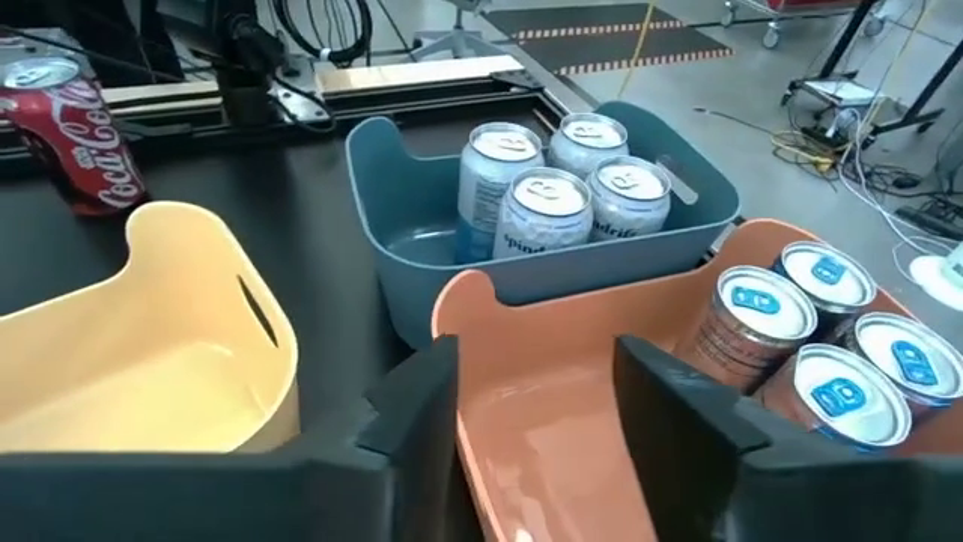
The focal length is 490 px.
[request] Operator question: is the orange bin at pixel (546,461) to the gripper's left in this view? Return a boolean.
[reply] false
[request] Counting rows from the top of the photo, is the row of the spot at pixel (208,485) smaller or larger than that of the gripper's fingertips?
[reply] larger
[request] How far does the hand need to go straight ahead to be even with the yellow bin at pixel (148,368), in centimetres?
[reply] 20 centimetres
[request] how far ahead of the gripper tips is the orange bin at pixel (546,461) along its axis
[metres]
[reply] 0.17 metres
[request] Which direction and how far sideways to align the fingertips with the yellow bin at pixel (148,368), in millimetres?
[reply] left by 251 millimetres
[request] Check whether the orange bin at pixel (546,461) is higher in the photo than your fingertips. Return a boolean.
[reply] false
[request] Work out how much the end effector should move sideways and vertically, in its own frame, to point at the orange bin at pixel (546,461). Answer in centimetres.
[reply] right by 3 centimetres, then down by 18 centimetres
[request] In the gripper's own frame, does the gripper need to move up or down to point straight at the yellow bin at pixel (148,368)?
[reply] down
